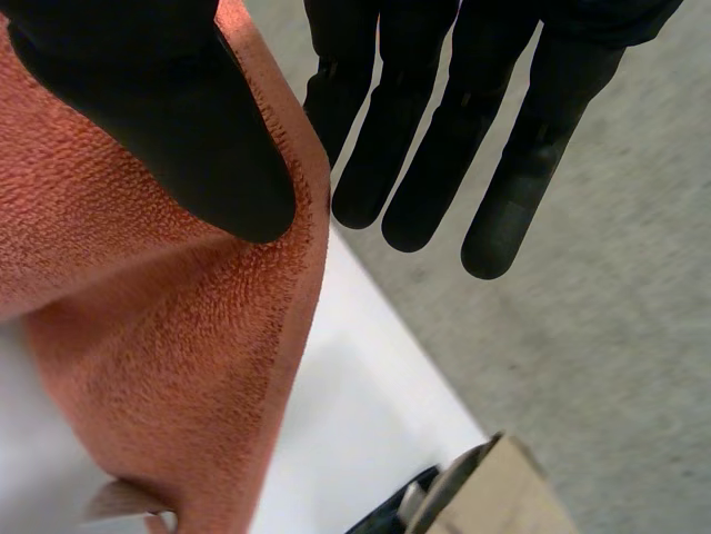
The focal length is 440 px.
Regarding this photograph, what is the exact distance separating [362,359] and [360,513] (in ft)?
0.649

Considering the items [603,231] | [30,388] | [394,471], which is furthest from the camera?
[603,231]

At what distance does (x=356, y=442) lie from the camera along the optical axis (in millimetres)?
463

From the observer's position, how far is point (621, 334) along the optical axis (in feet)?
1.945

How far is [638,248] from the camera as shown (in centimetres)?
57.1

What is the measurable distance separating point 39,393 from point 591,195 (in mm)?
634

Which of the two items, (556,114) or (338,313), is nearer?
(556,114)

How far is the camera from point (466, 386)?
70.3 cm

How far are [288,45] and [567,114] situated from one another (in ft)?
2.498

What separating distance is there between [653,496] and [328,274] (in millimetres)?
551

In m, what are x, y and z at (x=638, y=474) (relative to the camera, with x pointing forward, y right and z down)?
(0.608, 0.402, 0.296)

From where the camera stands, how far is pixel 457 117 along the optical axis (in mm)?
124

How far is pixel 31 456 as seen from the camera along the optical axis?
26.2 centimetres

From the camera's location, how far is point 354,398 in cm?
50.8

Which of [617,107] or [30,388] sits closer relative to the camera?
[30,388]

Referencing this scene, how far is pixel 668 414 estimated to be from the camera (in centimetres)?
58.1

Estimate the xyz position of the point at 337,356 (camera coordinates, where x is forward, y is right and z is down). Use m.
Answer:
(0.535, -0.018, 0.114)

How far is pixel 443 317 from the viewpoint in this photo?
0.703 meters

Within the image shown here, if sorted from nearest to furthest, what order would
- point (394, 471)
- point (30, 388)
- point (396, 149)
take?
point (396, 149), point (30, 388), point (394, 471)

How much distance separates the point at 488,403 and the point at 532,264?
232mm

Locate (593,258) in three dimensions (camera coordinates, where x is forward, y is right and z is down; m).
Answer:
(0.596, 0.331, -0.006)

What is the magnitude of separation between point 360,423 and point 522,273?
328 millimetres
